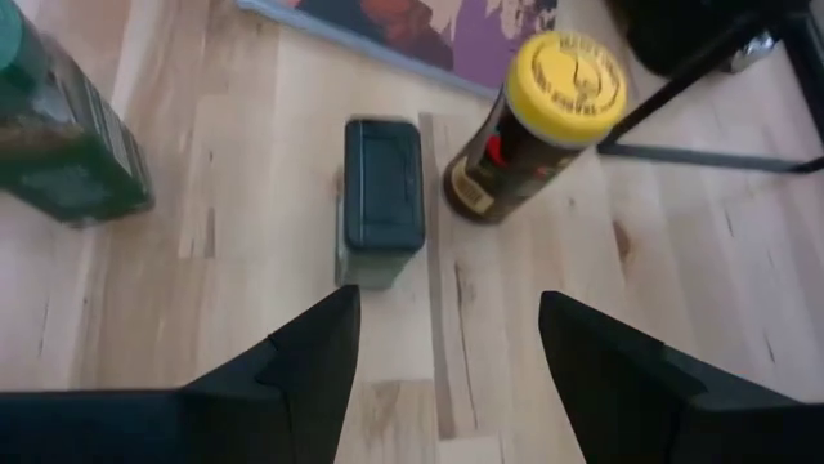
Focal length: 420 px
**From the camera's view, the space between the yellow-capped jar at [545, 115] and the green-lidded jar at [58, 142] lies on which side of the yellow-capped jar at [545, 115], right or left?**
Left

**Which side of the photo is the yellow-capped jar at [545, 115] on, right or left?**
Right

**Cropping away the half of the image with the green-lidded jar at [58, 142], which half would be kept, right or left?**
Right

